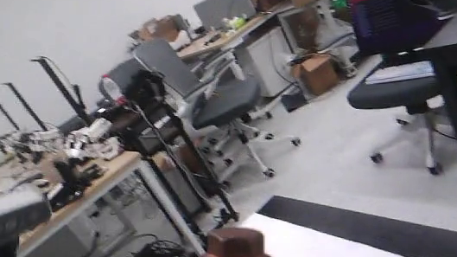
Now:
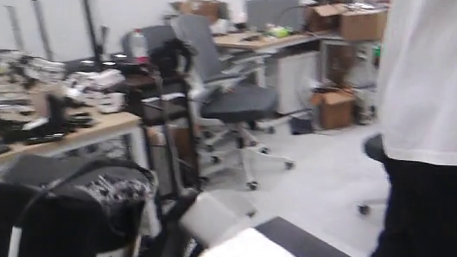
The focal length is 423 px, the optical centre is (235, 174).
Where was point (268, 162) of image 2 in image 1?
[276, 146]
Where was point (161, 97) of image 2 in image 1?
[153, 126]
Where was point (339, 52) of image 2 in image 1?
[300, 18]
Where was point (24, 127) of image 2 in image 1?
[47, 197]
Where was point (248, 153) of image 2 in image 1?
[254, 145]
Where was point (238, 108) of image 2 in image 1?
[226, 108]
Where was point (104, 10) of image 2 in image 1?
[78, 65]
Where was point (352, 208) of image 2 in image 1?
[365, 161]
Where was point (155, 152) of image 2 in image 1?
[166, 176]
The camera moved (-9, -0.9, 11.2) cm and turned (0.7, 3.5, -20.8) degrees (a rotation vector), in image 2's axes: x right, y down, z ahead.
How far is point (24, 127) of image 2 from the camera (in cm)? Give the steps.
In image 1: (47, 197)
Lens distortion: small
With the camera's turn undone = (47, 197) rotated by (-0.7, -3.5, 20.8) degrees = (19, 128)
Parallax in x = 19 - 24 = -5 px, too small to triangulate
Depth ≈ 163.8 cm
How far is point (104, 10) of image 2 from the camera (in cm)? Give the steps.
In image 1: (78, 65)
Lens distortion: small
With the camera's turn undone = (78, 65) rotated by (-0.7, -3.5, 20.8) degrees = (99, 14)
Parallax in x = 99 - 104 = -5 px, too small to triangulate
Depth ≈ 373.4 cm
